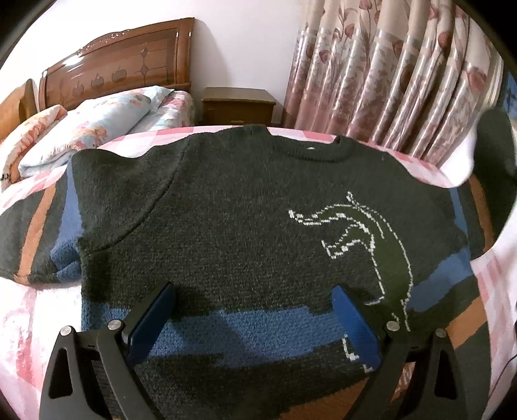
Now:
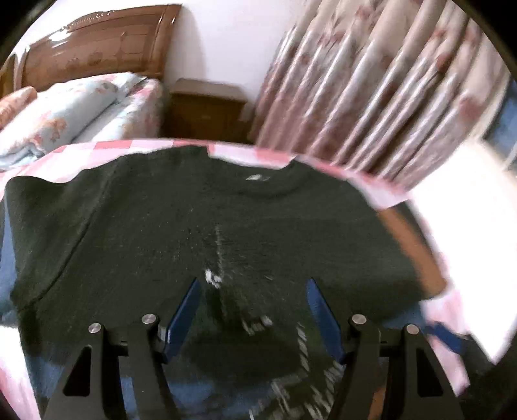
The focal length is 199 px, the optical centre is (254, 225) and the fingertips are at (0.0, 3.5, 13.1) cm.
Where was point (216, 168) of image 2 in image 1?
[278, 141]
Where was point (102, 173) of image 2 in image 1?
[174, 147]
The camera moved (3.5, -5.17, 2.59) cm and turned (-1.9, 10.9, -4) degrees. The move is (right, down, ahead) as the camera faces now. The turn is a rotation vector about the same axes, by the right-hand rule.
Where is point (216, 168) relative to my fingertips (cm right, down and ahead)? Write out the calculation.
Match in image 1: (278, 141)
Lens distortion: too large to triangulate
Depth by eye ≈ 20.8 cm
Right of the camera ≈ -4.1 cm
Down from the camera ≈ -6.2 cm
From the fingertips = (right, down, depth) − fingertips = (-4.1, -6.2, 20.8) − (0.0, 3.5, 13.1) = (-4.1, -9.7, 7.7) cm
Between the fingers? no
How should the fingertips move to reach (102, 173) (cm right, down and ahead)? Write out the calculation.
Match in image 1: (174, 147)
Lens distortion: large, but it has little effect on this depth
Corrected for the turn = (174, 147) rotated by (1.9, -10.9, 4) degrees = (131, 123)
Shift in y = 123 − 173 = -50 px
Pixels from centre = 123 − 225 = -102 px
Depth = (focal length × move down − pixels from centre × move ahead) / shift = (199 × (-5.17) − (-102) × 2.59) / (-50) = (-1028.83 − (-264.18)) / (-50) = -764.65 / (-50) = 15.3 cm
Right of the camera ≈ -15.4 cm
Down from the camera ≈ -5.3 cm
From the fingertips = (right, down, depth) − fingertips = (-15.4, -5.3, 15.3) − (0.0, 3.5, 13.1) = (-15.4, -8.8, 2.2) cm
Between the fingers? no
